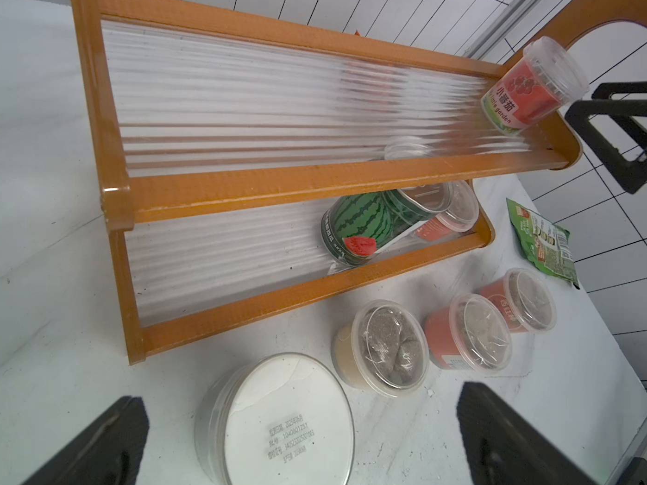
Measured left/right from the fingertips, the tin can near [362, 223] sits 8 cm to the right.
Along the tool axis, the tin can near [362, 223] sits beyond the tool tip by 20 cm.
